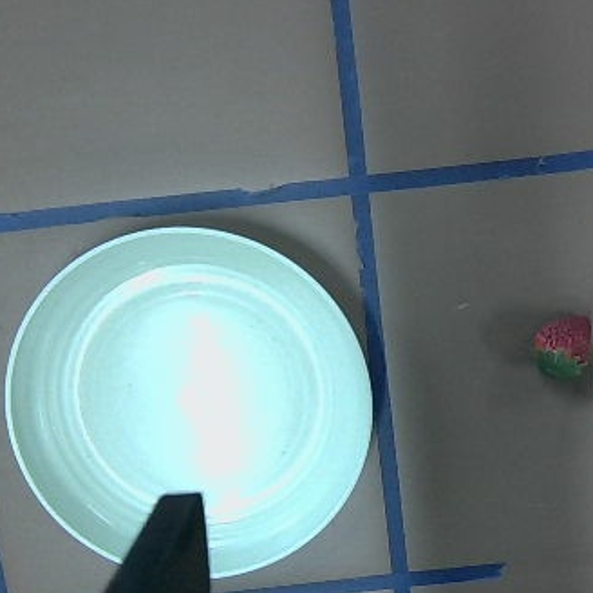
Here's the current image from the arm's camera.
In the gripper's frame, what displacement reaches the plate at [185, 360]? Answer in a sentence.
Measured from the fingertips in the gripper's frame, the plate at [185, 360] lies 13.6 cm to the left, 5.4 cm down and 30.1 cm forward.
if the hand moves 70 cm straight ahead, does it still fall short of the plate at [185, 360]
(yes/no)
No.
